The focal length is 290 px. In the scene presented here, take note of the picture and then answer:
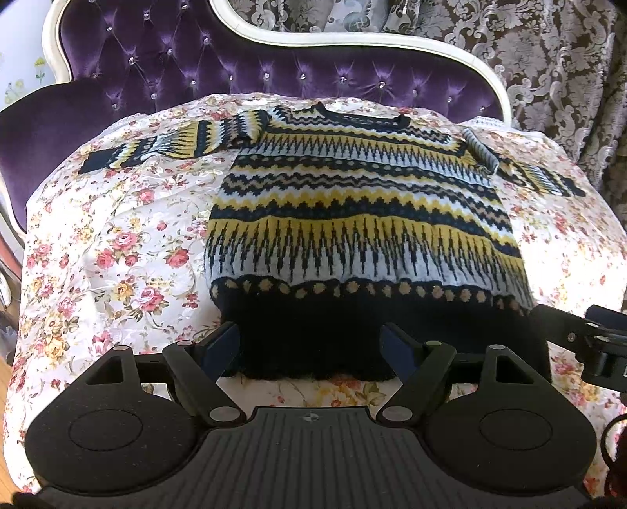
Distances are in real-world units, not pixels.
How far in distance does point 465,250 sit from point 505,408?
0.819ft

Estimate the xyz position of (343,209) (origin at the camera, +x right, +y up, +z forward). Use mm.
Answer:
(36, 55, 301)

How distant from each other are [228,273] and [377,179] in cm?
21.6

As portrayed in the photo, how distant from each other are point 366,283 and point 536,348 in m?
0.177

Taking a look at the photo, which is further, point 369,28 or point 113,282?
point 369,28

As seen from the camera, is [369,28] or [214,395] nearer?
[214,395]

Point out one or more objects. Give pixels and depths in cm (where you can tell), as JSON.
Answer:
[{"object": "purple tufted sofa", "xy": [188, 74], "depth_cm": 57.9}, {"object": "floral sheet", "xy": [117, 250], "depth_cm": 25.9}, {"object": "dark hem band", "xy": [313, 336]}]

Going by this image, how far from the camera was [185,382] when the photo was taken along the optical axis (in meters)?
0.073

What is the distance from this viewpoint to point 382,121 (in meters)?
0.521

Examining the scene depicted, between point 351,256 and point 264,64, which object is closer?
point 351,256

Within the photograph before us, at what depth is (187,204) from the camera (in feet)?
1.024

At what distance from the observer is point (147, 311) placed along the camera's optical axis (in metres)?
0.221

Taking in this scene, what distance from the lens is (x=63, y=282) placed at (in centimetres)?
30.6

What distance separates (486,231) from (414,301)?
171 millimetres

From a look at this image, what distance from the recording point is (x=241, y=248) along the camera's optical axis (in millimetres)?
261

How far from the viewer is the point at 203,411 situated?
61mm

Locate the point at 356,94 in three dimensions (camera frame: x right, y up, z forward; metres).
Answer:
(0.116, 0.412, 0.626)

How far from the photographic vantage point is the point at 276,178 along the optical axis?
337mm
